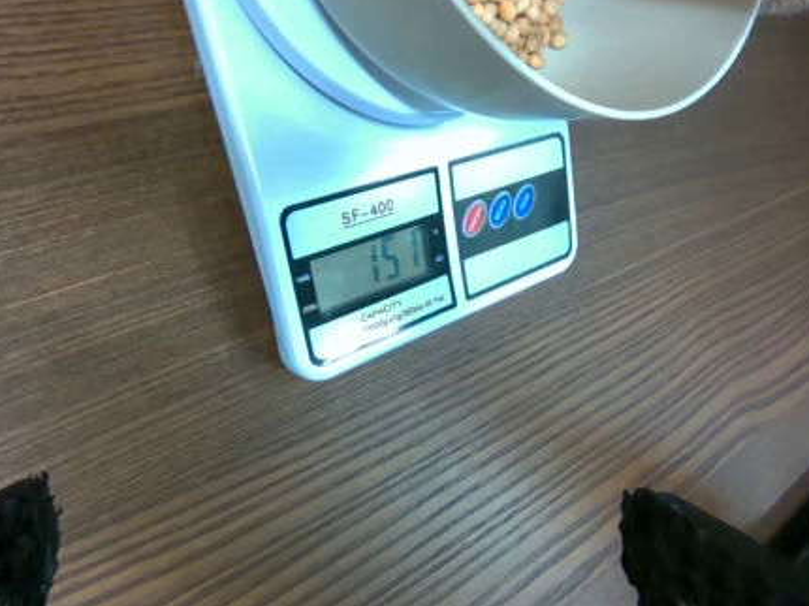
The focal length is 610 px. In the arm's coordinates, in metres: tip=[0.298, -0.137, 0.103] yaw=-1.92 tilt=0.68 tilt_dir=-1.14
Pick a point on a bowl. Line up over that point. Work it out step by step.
Bowl: pixel (657, 14)
Spot straight below the gripper: (169, 403)
Gap right in the picture ≈ 0.141 m
Gap up in the picture ≈ 0.131 m
Picture right, in the arm's axes = (cos(yaw), sin(yaw)) = (cos(-1.92), sin(-1.92)) = (-0.342, -0.940)
Picture up, in the arm's axes = (-sin(yaw), cos(yaw)) = (0.940, -0.342)
Move = gap right × picture right + gap up × picture up = 0.141 × (-0.342, -0.940) + 0.131 × (0.940, -0.342) = (0.075, -0.177) m
Target = tip + move = (0.298, -0.137) + (0.075, -0.177) = (0.373, -0.314) m
Length of the move = √(0.075² + (-0.177)²) = 0.192 m
Already lined up (within 0.02 m)? 0.192 ≥ 0.02, so no
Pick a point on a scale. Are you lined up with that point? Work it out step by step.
Scale: pixel (411, 194)
Spot straight below the gripper: (169, 403)
Gap right in the picture ≈ 0.078 m
Gap up in the picture ≈ 0.072 m
Picture right, in the arm's axes = (cos(yaw), sin(yaw)) = (cos(-1.92), sin(-1.92)) = (-0.342, -0.940)
Picture up, in the arm's axes = (-sin(yaw), cos(yaw)) = (0.940, -0.342)
Move = gap right × picture right + gap up × picture up = 0.078 × (-0.342, -0.940) + 0.072 × (0.940, -0.342) = (0.041, -0.098) m
Target = tip + move = (0.298, -0.137) + (0.041, -0.098) = (0.339, -0.235) m
Length of the move = √(0.041² + (-0.098)²) = 0.106 m
Lined up (within 0.02 m)? 0.106 ≥ 0.02, so no
